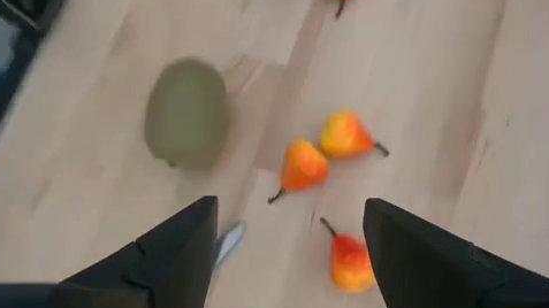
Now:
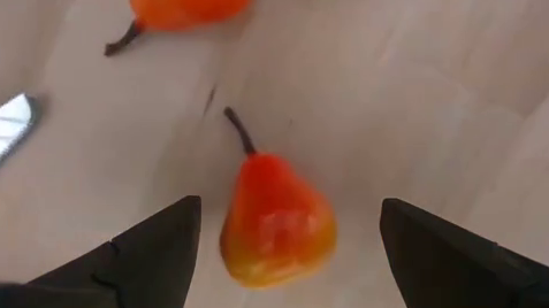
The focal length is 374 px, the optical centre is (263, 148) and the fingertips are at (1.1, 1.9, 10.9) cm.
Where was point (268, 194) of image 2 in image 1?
[345, 249]
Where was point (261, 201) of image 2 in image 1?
[343, 252]
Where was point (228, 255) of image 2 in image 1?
[333, 275]
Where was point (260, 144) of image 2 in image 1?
[337, 231]
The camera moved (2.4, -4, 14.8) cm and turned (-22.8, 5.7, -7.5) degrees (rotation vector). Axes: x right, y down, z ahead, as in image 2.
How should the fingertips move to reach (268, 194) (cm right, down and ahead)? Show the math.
Match in image 1: (345, 249)
Lens distortion: small
Corrected for the turn = (345, 249) rotated by (22.8, -5.7, 7.5) degrees = (301, 104)
Parallax in y = 104 - 194 = -90 px
Pixels from centre = 104 - 148 = -44 px
Depth = (focal length * move down - pixels from centre * move ahead) / parallax = (374 * (-4) - (-44) * 14.8) / (-90) = (-1496 - (-651.2)) / (-90) = -844.8 / (-90) = 9.4 cm
Right of the camera = (x - centre x) * depth / focal length = (268 - 263) * 9.4 / 374 = 0.1 cm
Down from the camera = (y - centre y) * depth / focal length = (194 - 148) * 9.4 / 374 = 1.2 cm
Offset = (right, down, depth) - fingertips = (0.1, 1.2, 9.4) - (1.1, 1.9, 10.9) = (-1.0, -0.7, -1.5) cm
Between the fingers? maybe
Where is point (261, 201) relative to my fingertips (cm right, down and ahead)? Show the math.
Match in image 1: (343, 252)
Lens distortion: small
Corrected for the turn = (343, 252) rotated by (22.8, -5.7, 7.5) degrees = (299, 107)
Parallax in y = 107 - 201 = -94 px
Pixels from centre = 107 - 148 = -41 px
Depth = (focal length * move down - pixels from centre * move ahead) / parallax = (374 * (-4) - (-41) * 14.8) / (-94) = (-1496 - (-606.8)) / (-94) = -889.2 / (-94) = 9.5 cm
Right of the camera = (x - centre x) * depth / focal length = (261 - 263) * 9.5 / 374 = -0.1 cm
Down from the camera = (y - centre y) * depth / focal length = (201 - 148) * 9.5 / 374 = 1.3 cm
Offset = (right, down, depth) - fingertips = (-0.1, 1.3, 9.5) - (1.1, 1.9, 10.9) = (-1.2, -0.6, -1.4) cm
Between the fingers? yes
